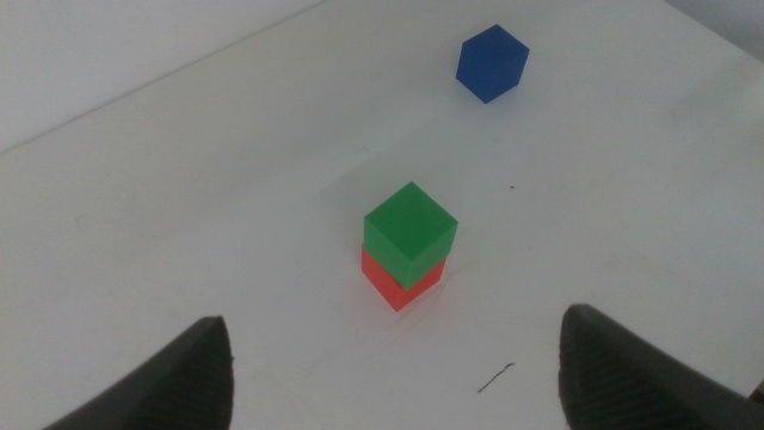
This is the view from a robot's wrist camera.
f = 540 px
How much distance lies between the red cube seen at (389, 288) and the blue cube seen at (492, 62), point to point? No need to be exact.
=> 28 centimeters
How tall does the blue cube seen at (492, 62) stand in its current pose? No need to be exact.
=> 5 centimeters
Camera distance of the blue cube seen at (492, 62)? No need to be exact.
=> 57 centimeters
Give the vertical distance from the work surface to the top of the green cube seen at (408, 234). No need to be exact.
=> 12 centimeters
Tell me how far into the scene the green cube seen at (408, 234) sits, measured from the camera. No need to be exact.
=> 38 centimeters
